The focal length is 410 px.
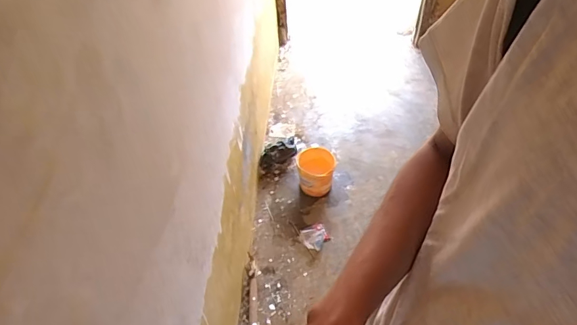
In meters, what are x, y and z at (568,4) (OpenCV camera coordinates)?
(0.145, -0.082, 0.205)

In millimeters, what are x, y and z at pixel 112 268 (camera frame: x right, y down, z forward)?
(-237, 143, 573)

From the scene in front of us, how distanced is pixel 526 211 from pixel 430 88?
6.415 feet

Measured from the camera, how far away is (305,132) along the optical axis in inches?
76.04

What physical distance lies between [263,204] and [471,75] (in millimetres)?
1409

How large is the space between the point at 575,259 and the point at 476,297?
0.346ft

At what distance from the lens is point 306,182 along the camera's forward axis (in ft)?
5.434

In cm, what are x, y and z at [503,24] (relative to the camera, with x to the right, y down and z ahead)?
(13.6, -8.7, 25.4)

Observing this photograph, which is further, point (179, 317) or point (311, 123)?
point (311, 123)

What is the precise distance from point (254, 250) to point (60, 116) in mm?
1190

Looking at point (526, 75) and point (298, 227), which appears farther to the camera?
point (298, 227)

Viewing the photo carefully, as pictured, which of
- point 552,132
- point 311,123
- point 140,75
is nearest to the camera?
point 552,132

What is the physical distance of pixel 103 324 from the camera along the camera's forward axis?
542 mm

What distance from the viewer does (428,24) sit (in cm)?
226.2

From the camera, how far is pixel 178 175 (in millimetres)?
796

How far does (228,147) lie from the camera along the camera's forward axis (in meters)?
1.194

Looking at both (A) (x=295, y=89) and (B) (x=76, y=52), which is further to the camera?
(A) (x=295, y=89)

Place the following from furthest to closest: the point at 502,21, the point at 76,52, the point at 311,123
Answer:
the point at 311,123 → the point at 76,52 → the point at 502,21

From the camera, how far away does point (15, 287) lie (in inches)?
14.90

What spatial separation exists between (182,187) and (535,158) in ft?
2.276

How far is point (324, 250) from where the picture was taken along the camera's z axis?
1564mm

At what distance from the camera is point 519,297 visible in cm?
25.6

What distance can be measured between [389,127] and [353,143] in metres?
0.208
